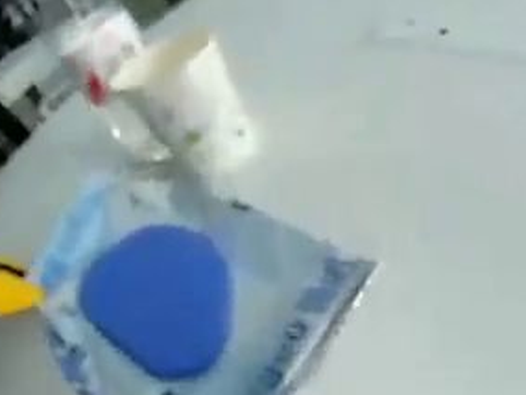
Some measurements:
Q: Planning a pinch grasp on the cup at 174,82: how wide is it?
A: 55 mm
Q: For this image, determine the depth of the blue pouch at 292,285.
A: 162 mm
